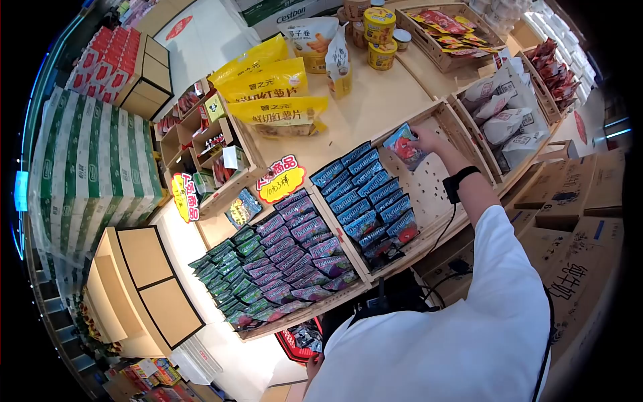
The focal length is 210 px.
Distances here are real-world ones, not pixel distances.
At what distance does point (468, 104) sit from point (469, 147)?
183 mm

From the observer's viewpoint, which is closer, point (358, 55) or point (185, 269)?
point (358, 55)

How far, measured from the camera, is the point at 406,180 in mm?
710

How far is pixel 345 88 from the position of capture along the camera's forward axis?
0.711m

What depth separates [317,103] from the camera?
57.5 centimetres

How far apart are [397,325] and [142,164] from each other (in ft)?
6.410

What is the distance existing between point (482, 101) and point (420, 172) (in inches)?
16.39

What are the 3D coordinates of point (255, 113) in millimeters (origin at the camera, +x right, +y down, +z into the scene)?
(-223, -276, 590)

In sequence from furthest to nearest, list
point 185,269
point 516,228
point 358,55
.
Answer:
point 185,269
point 358,55
point 516,228

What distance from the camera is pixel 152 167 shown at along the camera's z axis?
4.317ft

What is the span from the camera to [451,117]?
604 millimetres

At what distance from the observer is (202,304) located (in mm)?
1430

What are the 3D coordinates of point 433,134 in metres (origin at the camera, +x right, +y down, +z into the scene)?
(0.304, -0.185, 0.503)

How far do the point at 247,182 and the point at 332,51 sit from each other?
546 mm

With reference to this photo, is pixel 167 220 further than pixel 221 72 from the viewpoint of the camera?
Yes

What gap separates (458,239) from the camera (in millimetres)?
743

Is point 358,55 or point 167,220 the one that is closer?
point 358,55

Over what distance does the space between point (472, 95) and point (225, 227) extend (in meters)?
1.111

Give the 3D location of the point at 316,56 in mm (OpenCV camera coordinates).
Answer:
(-36, -546, 647)

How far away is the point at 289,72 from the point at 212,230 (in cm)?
69.2

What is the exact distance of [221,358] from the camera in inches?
54.80

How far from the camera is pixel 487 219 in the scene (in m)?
0.295

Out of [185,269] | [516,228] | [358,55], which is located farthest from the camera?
[185,269]
